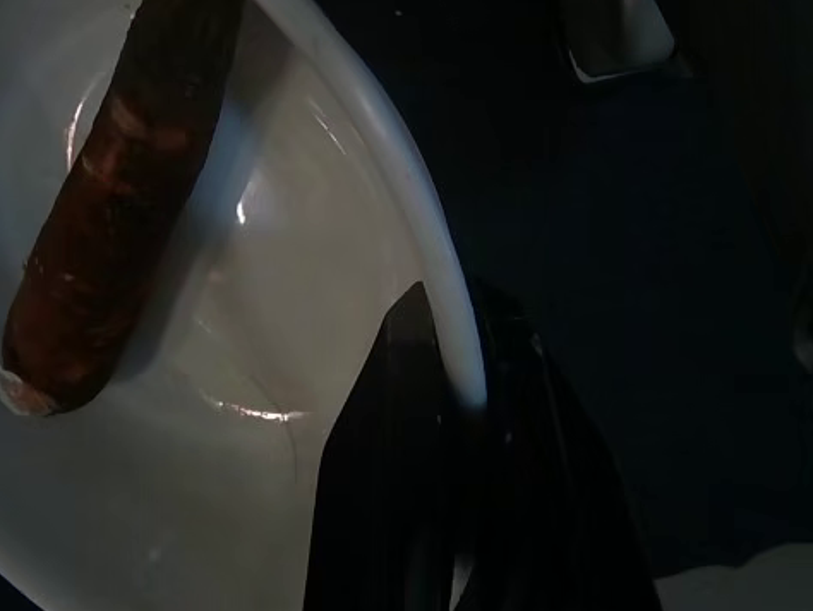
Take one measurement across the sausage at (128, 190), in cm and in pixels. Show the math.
Actual span ≈ 2.0 cm
Endpoints: (72, 166), (179, 213)
Span in the image = √((179 - 72)² + (213 - 166)²) = 117 px
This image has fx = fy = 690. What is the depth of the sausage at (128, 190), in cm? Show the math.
Depth = focal length × actual span / span in the image = 690 × 2.0 / 117 = 11.8 cm
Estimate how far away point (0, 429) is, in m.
0.151
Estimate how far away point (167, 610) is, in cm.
13.7
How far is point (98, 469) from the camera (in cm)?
15.1
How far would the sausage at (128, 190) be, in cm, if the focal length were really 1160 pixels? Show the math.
Depth = focal length × actual span / span in the image = 1160 × 2.0 / 117 = 19.8 cm
